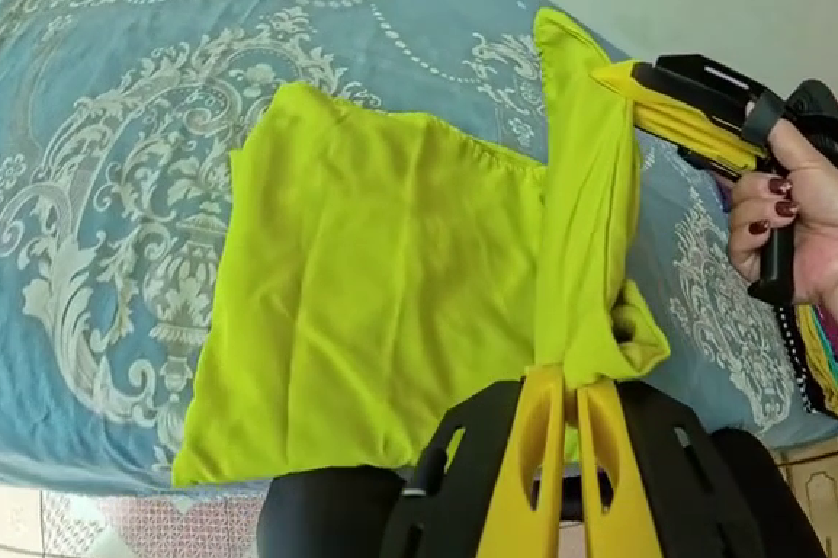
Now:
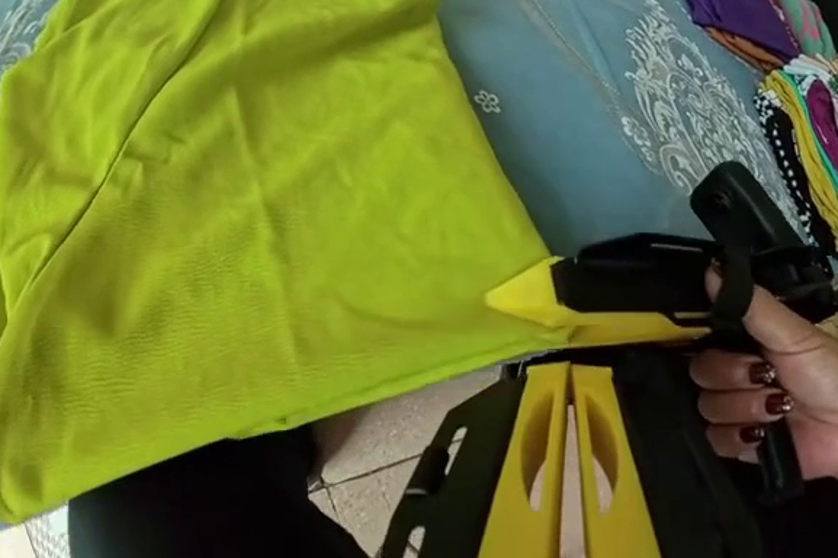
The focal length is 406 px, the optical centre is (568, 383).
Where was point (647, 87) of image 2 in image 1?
[687, 274]
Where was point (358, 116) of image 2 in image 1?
[517, 281]
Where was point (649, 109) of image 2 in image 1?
[688, 292]
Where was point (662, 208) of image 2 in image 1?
[692, 368]
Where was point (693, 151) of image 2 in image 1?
[716, 326]
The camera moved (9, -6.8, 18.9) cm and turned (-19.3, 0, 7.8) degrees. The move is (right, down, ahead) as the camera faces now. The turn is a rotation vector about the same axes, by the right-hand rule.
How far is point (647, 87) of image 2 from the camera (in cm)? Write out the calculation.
Same point in image 1: (687, 274)
Lens distortion: too large to triangulate
Estimated depth ≈ 64.7 cm
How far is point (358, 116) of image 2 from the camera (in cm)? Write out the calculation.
Same point in image 1: (517, 281)
Lens distortion: too large to triangulate
Estimated depth ≈ 29.7 cm
